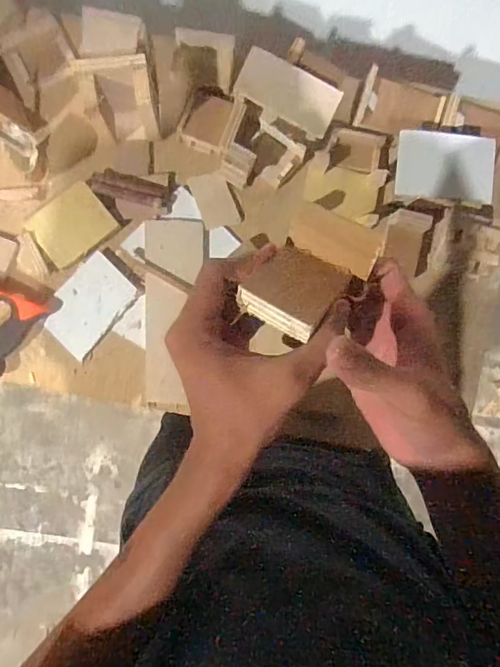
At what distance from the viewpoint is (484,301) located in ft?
2.19

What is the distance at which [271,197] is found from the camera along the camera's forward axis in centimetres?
65.5

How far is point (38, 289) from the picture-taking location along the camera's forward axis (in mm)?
639

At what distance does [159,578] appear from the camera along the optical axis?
0.29 m

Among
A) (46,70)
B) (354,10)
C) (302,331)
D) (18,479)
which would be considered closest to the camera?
(302,331)

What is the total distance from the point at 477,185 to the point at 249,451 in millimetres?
517

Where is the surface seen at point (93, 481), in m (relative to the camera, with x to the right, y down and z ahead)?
(-0.485, 0.456, 1.437)

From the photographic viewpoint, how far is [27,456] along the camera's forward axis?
143.6cm

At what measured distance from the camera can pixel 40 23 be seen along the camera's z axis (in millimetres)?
629

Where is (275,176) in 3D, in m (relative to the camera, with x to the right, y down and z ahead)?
(0.035, -0.218, 0.648)

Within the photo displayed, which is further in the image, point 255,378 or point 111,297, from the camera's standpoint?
point 111,297

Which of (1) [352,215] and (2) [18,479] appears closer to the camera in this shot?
(1) [352,215]

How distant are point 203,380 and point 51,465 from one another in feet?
4.43

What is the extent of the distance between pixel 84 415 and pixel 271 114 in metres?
1.11

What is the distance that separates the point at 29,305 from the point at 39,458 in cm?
96.7

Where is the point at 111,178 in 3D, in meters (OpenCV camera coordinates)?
(-0.189, -0.211, 0.635)

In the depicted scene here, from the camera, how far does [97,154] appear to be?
2.136ft

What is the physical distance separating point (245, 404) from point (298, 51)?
55.9cm

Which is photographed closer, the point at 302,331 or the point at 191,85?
the point at 302,331

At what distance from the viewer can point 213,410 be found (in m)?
0.29

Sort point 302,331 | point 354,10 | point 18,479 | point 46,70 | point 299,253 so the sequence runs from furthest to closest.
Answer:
point 18,479, point 354,10, point 46,70, point 299,253, point 302,331

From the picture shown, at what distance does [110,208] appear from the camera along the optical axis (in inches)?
25.29

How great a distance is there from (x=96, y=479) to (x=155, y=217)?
1057 mm
